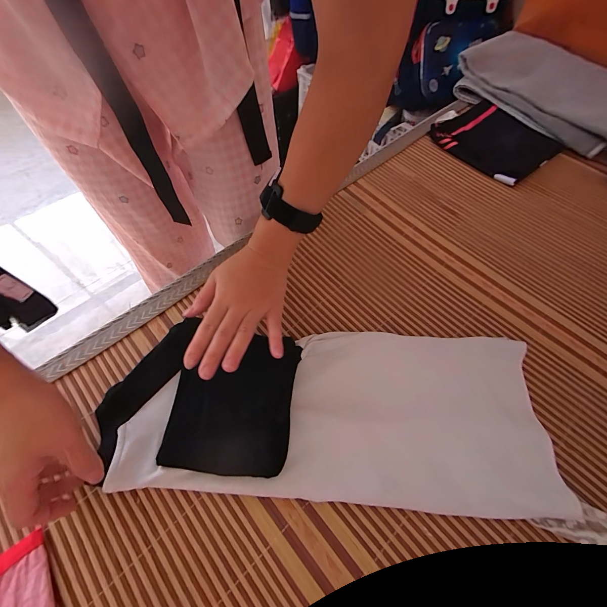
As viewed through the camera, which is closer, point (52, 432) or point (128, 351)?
point (52, 432)

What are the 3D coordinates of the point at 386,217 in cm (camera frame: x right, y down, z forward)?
(13.7, -14.2, 49.2)

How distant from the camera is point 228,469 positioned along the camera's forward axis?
29.7cm

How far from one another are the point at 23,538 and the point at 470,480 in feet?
1.378

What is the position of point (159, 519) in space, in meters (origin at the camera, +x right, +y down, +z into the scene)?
(-0.140, 0.209, 0.290)

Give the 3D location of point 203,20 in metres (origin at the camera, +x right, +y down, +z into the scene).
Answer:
(-0.098, -0.277, 0.292)

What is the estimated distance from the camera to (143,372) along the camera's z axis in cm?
35.1

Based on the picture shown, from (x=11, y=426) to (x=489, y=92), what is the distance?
92.1 centimetres

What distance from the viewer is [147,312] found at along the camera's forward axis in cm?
39.8

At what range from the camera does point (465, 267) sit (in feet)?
1.438

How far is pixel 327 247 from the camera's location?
457mm

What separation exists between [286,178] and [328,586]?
37.3 cm

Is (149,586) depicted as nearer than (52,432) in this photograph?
No

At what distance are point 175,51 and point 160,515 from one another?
0.470 meters

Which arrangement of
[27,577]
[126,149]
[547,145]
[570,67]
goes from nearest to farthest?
[27,577], [126,149], [547,145], [570,67]

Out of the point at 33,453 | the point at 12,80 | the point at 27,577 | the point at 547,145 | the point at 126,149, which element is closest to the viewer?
the point at 33,453

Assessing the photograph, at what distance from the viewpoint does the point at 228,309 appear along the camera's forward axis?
311 mm

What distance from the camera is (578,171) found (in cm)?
53.9

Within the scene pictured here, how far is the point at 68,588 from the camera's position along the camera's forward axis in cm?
26.3

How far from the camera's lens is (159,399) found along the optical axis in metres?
0.333

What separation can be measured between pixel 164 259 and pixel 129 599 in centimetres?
47.9

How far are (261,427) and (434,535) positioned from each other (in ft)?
0.628
